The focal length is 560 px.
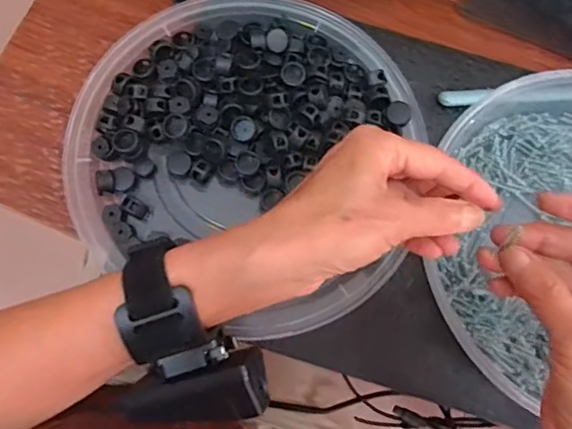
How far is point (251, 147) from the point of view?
14.50 inches

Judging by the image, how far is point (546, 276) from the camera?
0.280 meters

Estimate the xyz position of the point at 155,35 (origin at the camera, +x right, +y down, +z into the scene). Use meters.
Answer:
(-0.093, -0.127, 0.385)

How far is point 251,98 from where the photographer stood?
37.4cm

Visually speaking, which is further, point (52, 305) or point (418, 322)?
point (418, 322)

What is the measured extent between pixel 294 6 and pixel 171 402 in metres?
0.277

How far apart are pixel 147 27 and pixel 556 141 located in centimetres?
29.9

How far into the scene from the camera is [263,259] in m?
0.243

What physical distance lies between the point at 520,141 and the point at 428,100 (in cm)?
6.9

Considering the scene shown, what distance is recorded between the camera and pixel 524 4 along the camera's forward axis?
400 millimetres

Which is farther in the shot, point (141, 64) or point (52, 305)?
point (141, 64)

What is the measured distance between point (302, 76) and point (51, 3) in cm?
20.1

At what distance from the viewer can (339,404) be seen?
485mm

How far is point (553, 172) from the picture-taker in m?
0.394

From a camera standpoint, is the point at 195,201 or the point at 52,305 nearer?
the point at 52,305

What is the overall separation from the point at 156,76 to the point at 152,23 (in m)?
0.040

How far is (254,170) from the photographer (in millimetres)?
367

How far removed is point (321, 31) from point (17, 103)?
8.66 inches

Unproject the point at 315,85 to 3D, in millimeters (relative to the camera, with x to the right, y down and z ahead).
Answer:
(19, -87, 369)

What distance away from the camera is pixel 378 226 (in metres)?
0.253

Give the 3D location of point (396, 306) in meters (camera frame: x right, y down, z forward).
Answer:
(0.072, 0.060, 0.378)
